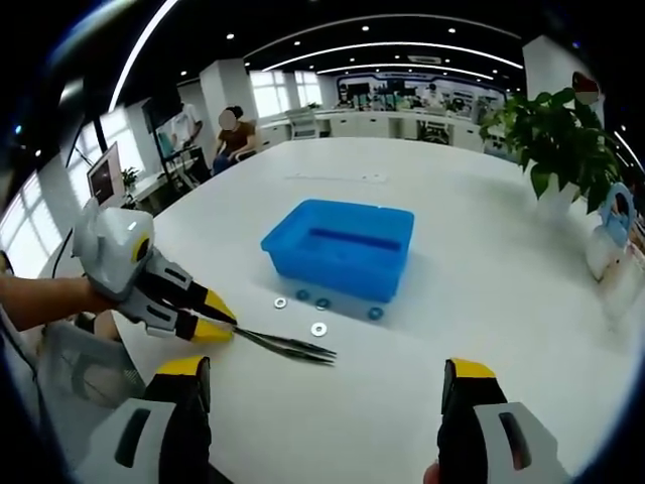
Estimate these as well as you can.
Is point [439, 199] further back in the scene than point [408, 105]?

No.

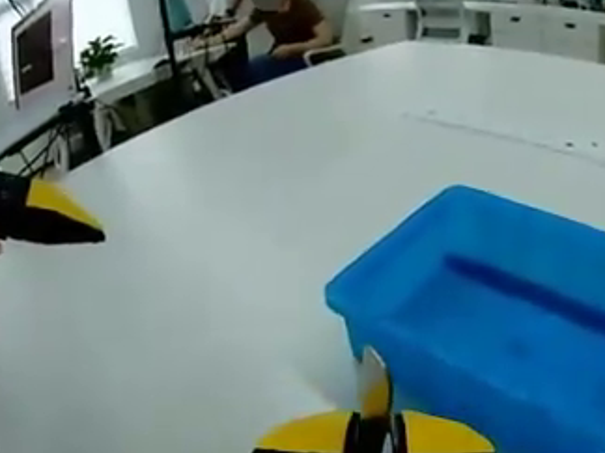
Is point [366, 342] further back in the scene than point [202, 215]?

No.

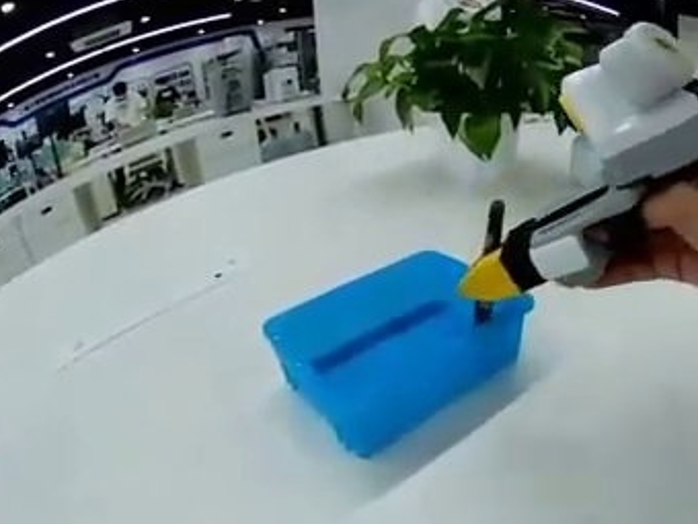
Is point [629, 381] further back in the scene than point [516, 122]?

No.

